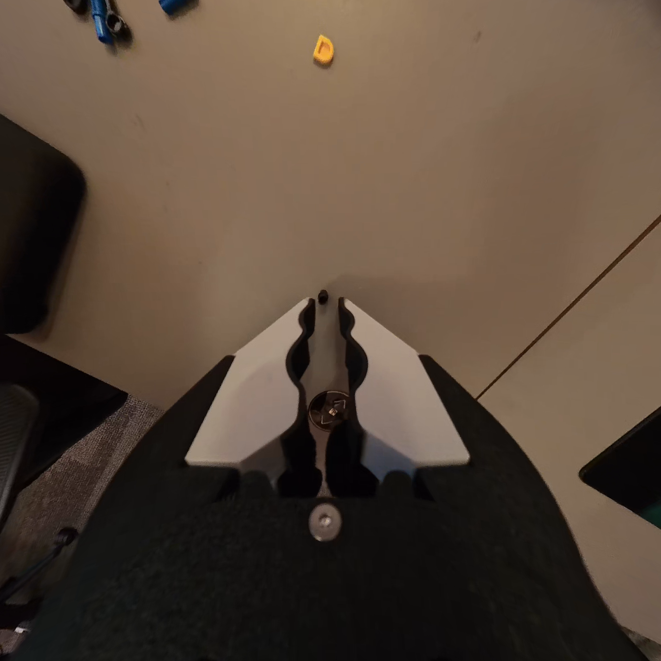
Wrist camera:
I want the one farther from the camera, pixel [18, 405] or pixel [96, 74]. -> pixel [18, 405]
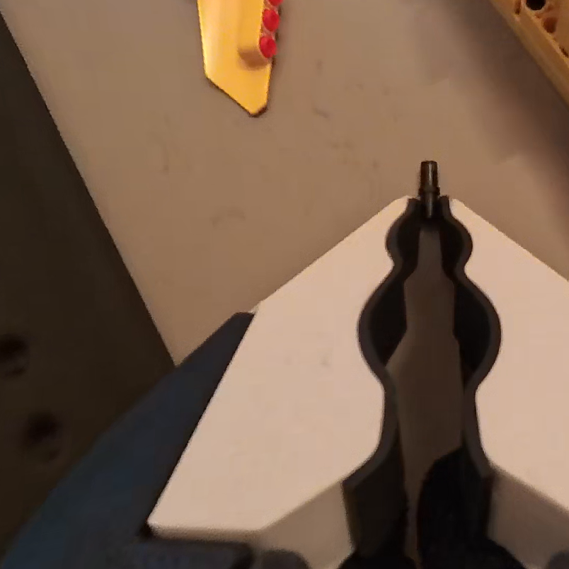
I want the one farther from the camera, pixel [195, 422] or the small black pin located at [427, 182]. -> the small black pin located at [427, 182]
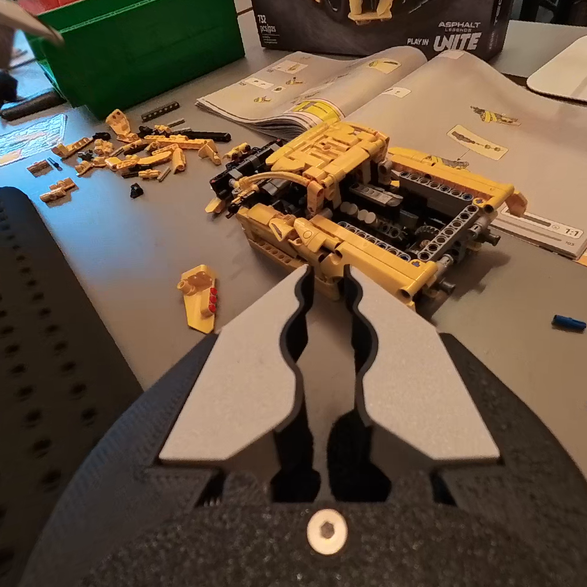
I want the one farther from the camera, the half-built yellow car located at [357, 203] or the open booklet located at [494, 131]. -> the open booklet
